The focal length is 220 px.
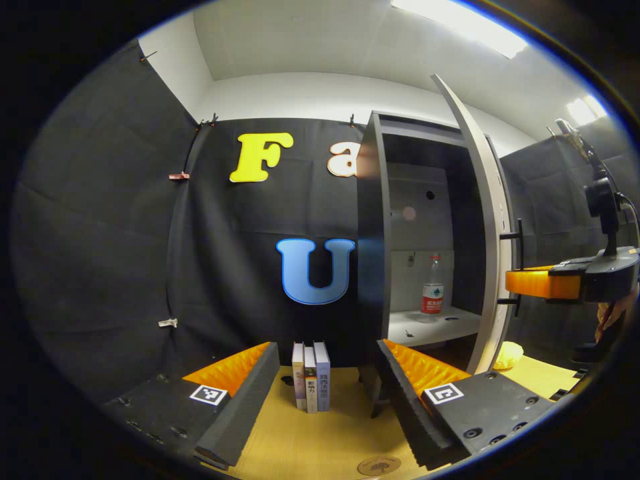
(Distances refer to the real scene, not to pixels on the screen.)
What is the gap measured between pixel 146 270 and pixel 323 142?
3.493ft

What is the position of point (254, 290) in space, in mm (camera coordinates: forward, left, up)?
(841, 276, -239)

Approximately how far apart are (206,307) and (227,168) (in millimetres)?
734

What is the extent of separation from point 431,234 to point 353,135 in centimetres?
73.8

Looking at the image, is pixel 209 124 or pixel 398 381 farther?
pixel 209 124

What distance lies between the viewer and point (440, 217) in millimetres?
729

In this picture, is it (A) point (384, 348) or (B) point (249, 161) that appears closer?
(A) point (384, 348)

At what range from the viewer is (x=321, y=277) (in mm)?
878

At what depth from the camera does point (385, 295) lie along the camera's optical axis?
40.5cm

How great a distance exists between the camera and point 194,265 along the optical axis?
81.3cm

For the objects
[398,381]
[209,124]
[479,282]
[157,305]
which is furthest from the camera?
[209,124]

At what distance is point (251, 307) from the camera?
2.722ft

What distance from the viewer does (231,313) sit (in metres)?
0.813

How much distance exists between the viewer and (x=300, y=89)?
1.134m

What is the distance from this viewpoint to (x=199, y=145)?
2.926 ft

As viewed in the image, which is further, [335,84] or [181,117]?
[335,84]

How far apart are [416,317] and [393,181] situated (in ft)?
1.827

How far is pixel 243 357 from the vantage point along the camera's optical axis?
0.116 meters

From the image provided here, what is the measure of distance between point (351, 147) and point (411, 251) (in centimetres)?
69.2

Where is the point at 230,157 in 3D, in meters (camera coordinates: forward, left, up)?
(0.913, 0.442, 0.460)

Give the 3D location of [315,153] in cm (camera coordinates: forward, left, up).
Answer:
(98.0, 2.6, 48.7)

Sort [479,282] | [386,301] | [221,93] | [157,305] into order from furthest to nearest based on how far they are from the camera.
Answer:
1. [221,93]
2. [157,305]
3. [479,282]
4. [386,301]

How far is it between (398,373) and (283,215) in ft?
2.821
